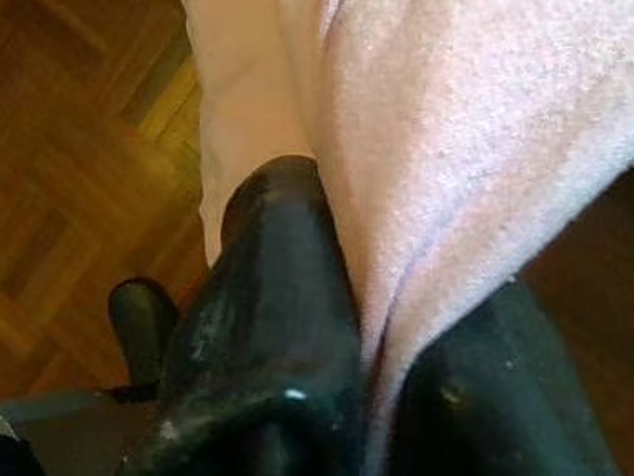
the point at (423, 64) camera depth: 6.0cm.
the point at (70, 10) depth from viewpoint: 71.0cm.
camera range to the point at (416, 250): 5.8cm.
